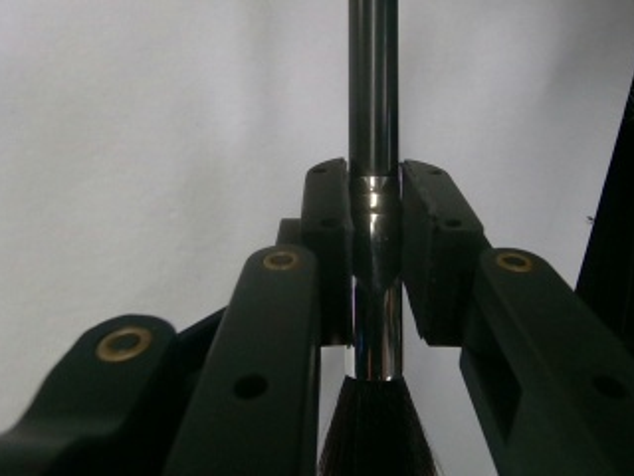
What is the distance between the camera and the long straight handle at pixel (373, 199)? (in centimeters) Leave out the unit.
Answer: 9.4
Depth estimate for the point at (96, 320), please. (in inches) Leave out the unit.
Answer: 6.0
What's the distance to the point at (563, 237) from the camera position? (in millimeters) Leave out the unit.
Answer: 171
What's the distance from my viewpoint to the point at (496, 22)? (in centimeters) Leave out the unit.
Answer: 19.0
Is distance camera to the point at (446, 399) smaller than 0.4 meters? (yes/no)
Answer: Yes
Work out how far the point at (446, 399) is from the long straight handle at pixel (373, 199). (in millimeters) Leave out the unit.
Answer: 96
